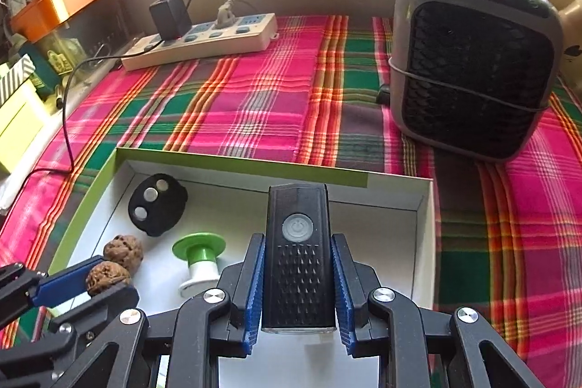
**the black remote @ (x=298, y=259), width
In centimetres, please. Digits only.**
2.6

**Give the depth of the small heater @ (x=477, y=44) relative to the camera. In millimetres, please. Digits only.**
122

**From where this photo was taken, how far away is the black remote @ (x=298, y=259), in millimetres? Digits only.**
105

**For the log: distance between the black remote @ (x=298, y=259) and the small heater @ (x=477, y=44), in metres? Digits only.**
0.149

